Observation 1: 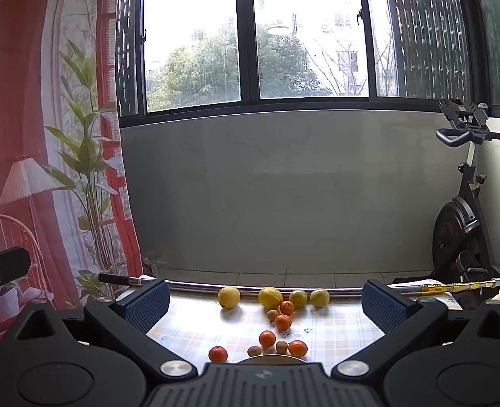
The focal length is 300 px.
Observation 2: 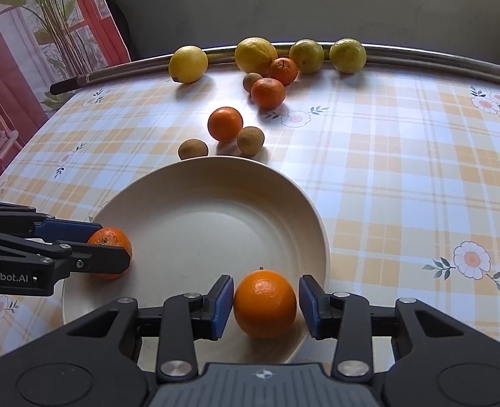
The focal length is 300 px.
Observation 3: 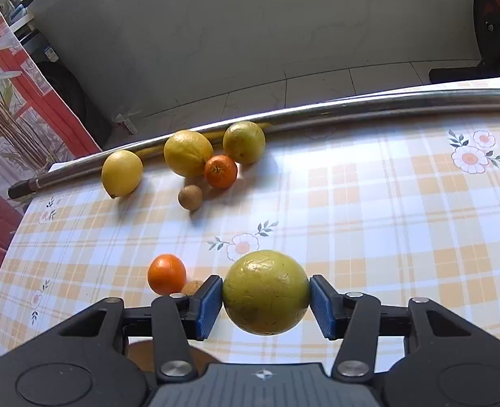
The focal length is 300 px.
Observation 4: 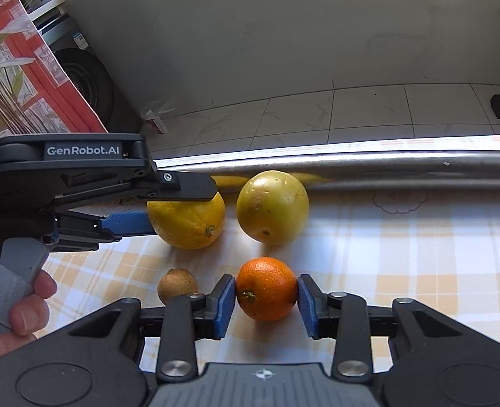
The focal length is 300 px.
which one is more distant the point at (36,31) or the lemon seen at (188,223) the point at (36,31)
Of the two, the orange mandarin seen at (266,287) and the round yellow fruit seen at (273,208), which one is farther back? the round yellow fruit
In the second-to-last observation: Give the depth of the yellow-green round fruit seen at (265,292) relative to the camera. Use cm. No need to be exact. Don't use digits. thirteen centimetres
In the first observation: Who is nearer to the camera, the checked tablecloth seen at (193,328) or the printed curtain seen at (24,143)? the checked tablecloth
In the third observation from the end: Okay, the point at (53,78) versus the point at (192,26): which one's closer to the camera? the point at (53,78)
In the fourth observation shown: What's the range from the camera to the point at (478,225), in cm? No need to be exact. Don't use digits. fifteen centimetres
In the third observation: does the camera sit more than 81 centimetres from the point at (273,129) no
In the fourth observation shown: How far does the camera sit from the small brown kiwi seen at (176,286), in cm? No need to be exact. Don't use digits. eighteen centimetres
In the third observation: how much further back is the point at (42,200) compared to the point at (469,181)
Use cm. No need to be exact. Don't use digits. twenty-seven centimetres
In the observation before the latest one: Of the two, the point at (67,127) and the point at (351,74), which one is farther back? the point at (351,74)
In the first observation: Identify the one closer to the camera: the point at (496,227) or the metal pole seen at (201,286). the metal pole seen at (201,286)
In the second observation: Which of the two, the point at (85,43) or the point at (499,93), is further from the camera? the point at (85,43)
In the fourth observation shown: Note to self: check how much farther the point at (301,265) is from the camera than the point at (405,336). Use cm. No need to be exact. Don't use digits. twelve centimetres
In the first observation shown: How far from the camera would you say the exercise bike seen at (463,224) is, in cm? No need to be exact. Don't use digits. one hundred eleven centimetres
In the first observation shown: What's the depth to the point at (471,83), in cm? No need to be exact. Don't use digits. one hundred forty-one centimetres
